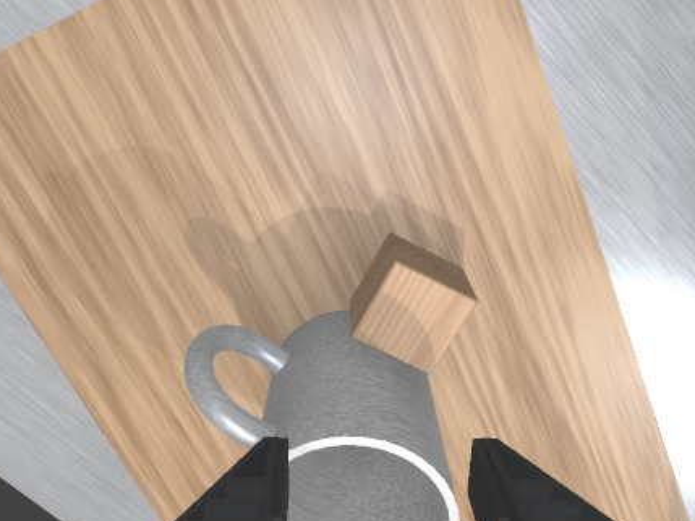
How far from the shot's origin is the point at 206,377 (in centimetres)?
21.0

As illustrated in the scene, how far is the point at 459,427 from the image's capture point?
29.6 centimetres

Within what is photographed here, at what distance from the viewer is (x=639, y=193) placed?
0.26 metres

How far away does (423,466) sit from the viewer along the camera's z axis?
19.6 cm

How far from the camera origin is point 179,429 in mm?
297

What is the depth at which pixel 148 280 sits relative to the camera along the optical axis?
0.888 feet

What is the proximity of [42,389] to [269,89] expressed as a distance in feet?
0.56

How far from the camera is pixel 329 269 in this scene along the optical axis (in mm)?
269

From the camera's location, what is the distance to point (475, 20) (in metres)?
0.23

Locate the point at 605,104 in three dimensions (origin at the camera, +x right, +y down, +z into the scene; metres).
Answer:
(0.095, -0.058, 0.247)

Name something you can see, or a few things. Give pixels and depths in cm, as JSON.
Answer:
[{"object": "cube", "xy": [410, 303], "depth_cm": 23.7}, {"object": "mug", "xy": [342, 494], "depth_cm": 26.4}]

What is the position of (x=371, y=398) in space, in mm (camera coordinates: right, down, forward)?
(8, 45, 213)
